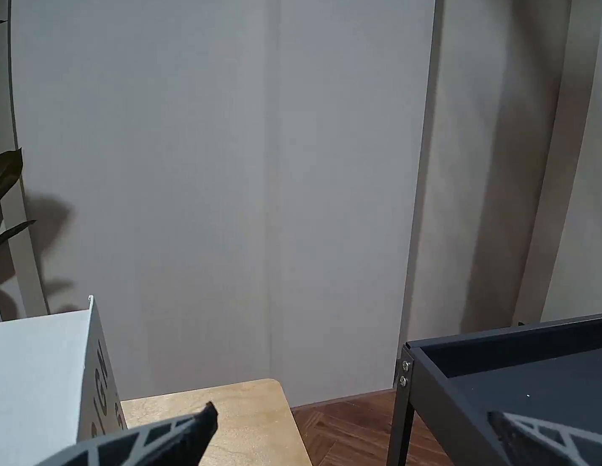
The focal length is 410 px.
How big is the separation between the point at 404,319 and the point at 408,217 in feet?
1.894

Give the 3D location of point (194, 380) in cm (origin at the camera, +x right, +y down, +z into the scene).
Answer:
(-45.0, 59.2, 165.1)

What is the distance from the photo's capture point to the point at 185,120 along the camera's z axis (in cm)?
140.2

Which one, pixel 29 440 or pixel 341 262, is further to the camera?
pixel 341 262

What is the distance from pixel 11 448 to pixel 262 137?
141.6 centimetres

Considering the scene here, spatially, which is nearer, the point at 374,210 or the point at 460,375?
the point at 460,375

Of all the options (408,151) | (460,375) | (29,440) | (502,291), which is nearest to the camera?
(29,440)

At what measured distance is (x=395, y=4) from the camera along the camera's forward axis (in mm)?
1274

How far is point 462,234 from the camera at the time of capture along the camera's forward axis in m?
1.787

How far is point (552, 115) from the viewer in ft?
5.704

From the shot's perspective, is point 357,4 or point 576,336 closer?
point 576,336

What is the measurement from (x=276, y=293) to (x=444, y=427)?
1157 mm

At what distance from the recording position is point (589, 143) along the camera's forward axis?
5.234 ft

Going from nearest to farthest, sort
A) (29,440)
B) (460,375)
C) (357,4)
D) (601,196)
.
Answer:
(29,440) < (460,375) < (357,4) < (601,196)

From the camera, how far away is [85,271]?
1442 mm

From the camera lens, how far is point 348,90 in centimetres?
131.3

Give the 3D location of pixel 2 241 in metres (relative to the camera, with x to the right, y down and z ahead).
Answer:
(-0.821, 0.006, 1.113)

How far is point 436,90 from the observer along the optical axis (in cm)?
158.5

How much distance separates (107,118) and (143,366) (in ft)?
2.959

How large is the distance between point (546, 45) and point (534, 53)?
75mm

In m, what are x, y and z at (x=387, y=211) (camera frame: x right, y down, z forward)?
(0.299, -0.085, 1.449)

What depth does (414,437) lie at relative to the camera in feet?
4.519

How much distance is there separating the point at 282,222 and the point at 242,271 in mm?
325
